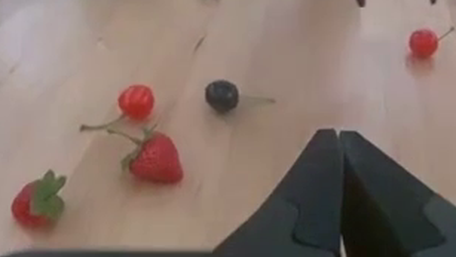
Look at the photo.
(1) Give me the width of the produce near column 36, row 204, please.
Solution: 1.1 inches.
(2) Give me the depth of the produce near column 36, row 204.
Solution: 10.8 inches.
